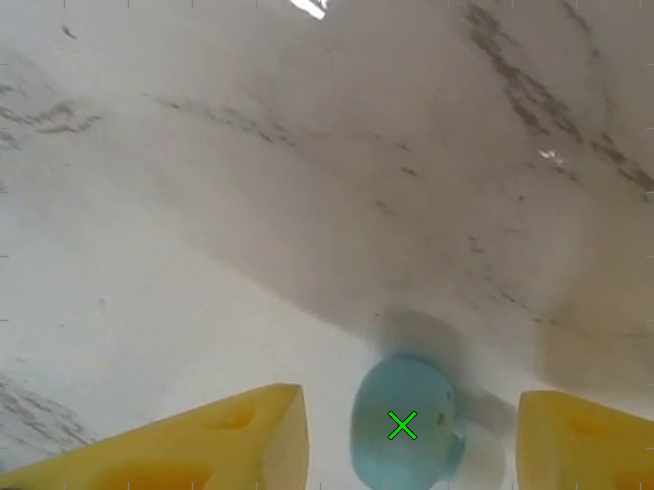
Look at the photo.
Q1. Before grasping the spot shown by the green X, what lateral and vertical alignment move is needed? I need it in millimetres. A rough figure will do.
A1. 1 mm left and 3 mm down.

